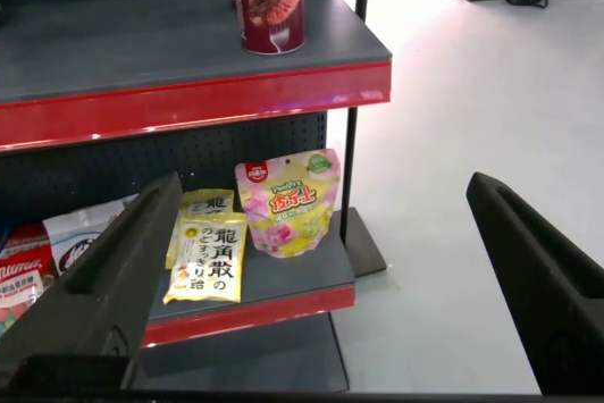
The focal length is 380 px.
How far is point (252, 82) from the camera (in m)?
0.346
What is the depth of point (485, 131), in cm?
190.6
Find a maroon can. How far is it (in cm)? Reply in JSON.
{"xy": [270, 13], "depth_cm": 34.1}
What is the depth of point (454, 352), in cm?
110.8
